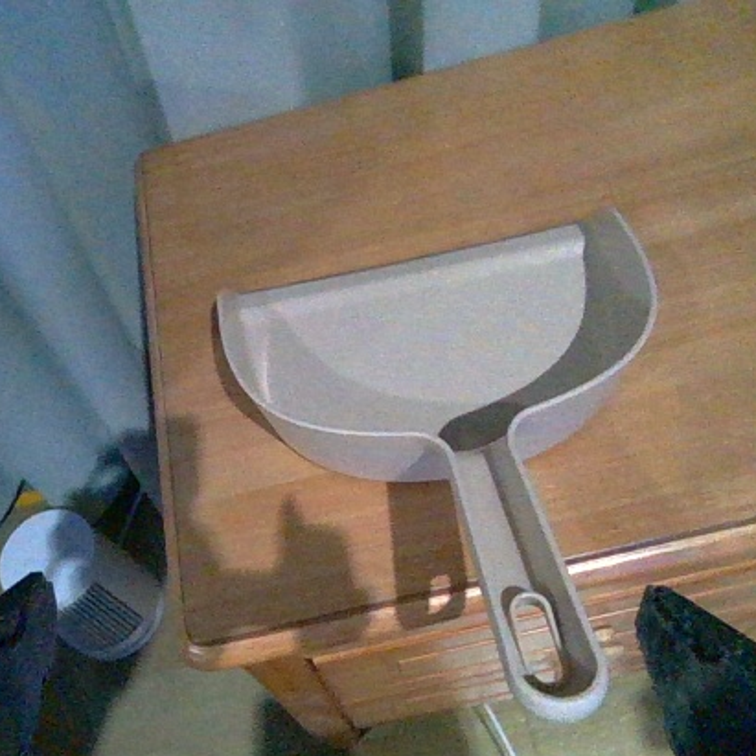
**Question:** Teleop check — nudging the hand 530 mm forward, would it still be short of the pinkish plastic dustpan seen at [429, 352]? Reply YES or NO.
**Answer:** NO

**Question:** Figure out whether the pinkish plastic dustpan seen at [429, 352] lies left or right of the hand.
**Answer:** right

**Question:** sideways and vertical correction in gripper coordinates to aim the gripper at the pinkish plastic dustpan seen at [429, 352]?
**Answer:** right by 76 mm and down by 90 mm

